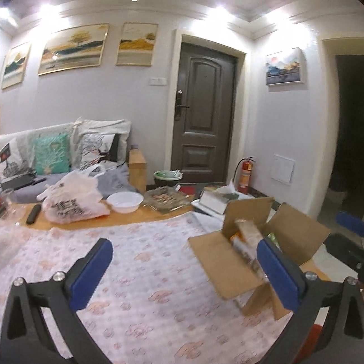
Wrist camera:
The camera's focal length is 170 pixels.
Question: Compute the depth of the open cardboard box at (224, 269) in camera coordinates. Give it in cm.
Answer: 23.9

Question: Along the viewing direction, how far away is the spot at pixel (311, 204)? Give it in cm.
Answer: 130.3

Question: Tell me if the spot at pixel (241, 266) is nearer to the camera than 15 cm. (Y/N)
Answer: N.

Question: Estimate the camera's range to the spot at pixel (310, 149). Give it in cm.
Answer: 128.3

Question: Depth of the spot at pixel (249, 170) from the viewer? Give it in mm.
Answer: 2061

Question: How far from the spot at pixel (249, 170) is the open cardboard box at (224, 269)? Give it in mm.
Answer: 2005

